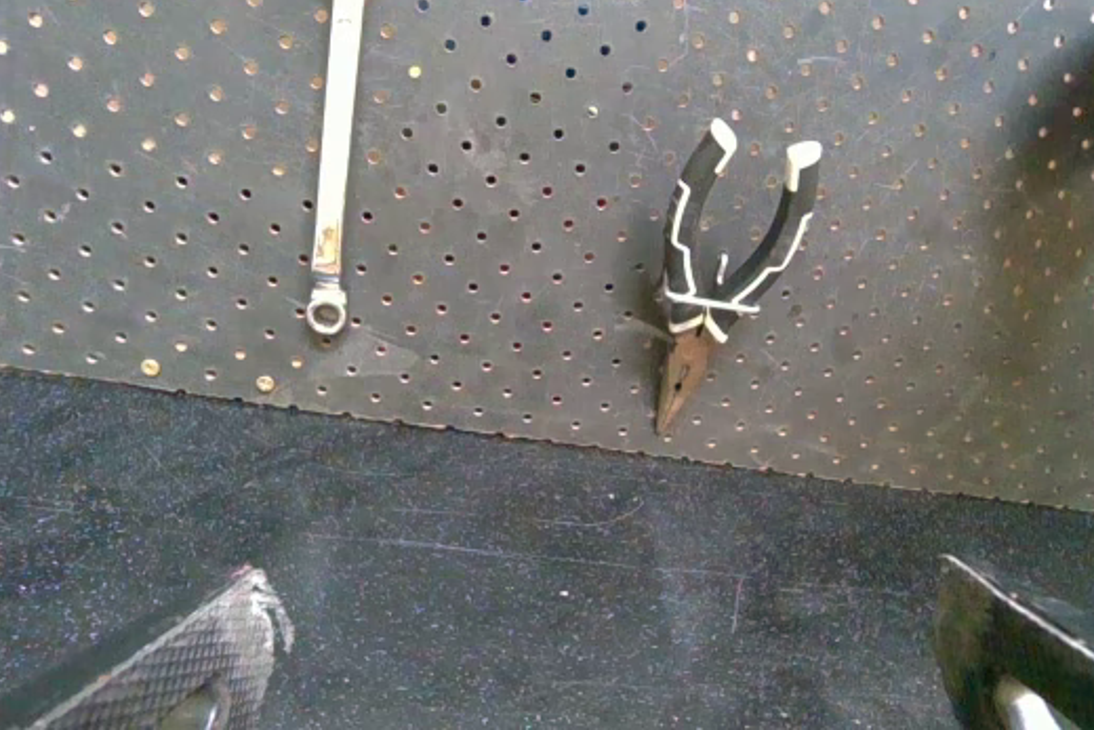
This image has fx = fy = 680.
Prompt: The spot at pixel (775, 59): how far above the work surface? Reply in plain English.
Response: It's 21.2 centimetres up.

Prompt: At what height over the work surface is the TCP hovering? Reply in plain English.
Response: I'd estimate 15.6 centimetres.

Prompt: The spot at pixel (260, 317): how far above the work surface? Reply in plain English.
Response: It's 4.7 centimetres up.

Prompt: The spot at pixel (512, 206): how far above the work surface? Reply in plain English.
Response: It's 12.3 centimetres up.

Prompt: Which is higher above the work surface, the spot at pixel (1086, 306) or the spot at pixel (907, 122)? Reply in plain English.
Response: It's the spot at pixel (907, 122).

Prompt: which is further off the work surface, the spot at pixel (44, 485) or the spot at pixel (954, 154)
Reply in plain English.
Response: The spot at pixel (954, 154) is higher.

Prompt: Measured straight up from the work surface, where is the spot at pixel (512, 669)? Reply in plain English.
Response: It's 0.0 centimetres up.

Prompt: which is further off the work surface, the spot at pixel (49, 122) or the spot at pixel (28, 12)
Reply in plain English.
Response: It's the spot at pixel (28, 12).

